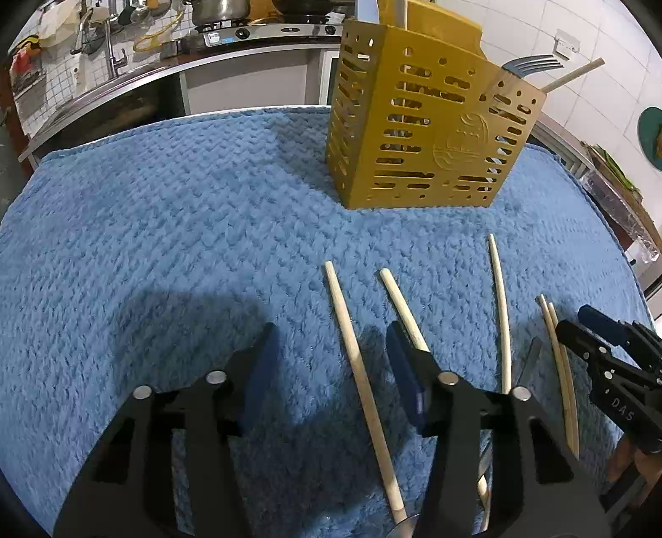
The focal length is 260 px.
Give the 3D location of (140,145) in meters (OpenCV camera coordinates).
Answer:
(-0.223, -0.142, 0.218)

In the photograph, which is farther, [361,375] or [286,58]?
[286,58]

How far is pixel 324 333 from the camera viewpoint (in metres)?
0.131

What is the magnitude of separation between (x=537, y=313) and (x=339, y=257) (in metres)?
0.160

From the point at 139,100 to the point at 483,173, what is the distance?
0.985 meters

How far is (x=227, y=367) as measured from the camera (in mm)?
85

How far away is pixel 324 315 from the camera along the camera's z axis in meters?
0.136

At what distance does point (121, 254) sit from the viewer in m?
0.139

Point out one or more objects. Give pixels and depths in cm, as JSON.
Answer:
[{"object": "blue towel", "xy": [163, 232], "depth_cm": 15.4}, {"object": "yellow slotted utensil holder", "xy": [424, 131], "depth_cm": 13.9}]

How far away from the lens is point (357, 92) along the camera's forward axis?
5.11 inches

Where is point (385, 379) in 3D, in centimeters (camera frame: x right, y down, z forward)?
(2.7, 5.5, 12.0)

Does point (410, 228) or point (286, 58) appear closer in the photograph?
point (410, 228)

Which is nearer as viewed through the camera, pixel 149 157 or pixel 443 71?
pixel 443 71

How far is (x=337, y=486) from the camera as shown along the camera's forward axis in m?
0.087

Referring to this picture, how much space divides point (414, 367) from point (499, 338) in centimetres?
9.6

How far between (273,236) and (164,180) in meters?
0.125

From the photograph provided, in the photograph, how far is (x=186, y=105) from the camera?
65.4 centimetres

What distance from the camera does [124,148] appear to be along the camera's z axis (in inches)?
8.45
